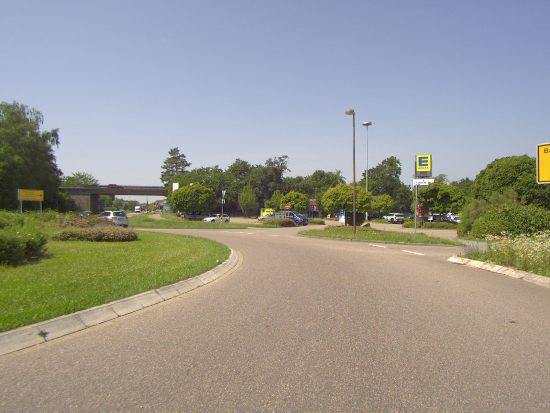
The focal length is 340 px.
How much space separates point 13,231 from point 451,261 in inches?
469

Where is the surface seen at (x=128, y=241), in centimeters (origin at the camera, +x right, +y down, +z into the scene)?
(-550, 125, 1250)

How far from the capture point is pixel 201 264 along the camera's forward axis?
26.6ft

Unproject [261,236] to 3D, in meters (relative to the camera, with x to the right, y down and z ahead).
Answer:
(-0.78, 1.68, 19.43)

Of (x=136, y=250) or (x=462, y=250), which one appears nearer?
(x=136, y=250)

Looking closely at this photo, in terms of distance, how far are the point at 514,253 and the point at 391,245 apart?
661cm

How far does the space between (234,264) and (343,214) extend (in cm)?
2543

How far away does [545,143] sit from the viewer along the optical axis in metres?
10.0

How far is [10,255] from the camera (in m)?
7.31

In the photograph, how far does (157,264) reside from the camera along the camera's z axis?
813 cm

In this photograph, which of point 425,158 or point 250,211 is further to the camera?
point 250,211

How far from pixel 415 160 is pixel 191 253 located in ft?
123

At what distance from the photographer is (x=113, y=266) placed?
297 inches

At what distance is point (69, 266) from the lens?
710cm

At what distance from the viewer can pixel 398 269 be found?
8.88 meters

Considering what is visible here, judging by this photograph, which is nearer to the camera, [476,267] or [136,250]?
[476,267]

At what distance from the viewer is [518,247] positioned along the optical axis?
32.7 feet

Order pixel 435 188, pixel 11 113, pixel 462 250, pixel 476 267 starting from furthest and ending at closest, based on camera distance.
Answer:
pixel 11 113, pixel 435 188, pixel 462 250, pixel 476 267

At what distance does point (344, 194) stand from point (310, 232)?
10063mm

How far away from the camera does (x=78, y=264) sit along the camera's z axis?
7447 mm

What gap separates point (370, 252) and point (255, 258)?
180 inches

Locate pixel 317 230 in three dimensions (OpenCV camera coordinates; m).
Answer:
(2.84, 1.58, 22.96)

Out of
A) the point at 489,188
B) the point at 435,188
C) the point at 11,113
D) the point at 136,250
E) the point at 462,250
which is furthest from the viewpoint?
the point at 11,113
